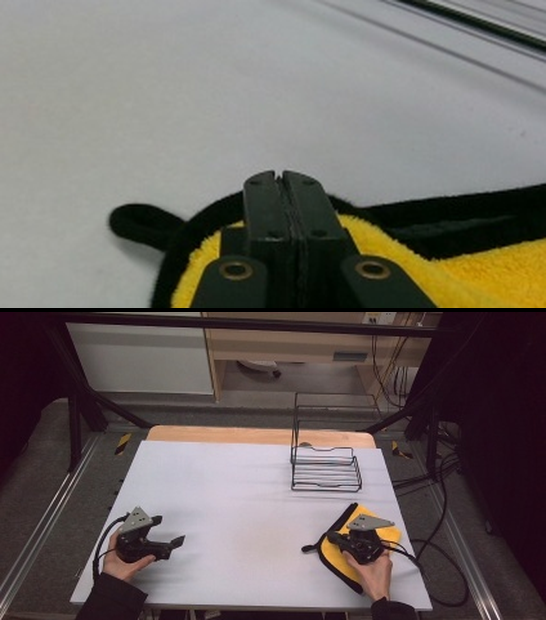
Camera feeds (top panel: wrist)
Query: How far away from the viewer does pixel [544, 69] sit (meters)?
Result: 0.201 m.
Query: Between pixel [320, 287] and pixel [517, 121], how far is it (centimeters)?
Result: 14.6 cm.
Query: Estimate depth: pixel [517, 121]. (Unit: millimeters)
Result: 183 mm.
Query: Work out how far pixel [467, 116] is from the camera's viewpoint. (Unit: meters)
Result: 0.185 m.
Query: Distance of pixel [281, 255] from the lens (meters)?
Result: 0.079 m.
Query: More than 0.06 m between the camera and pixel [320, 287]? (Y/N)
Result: Y.
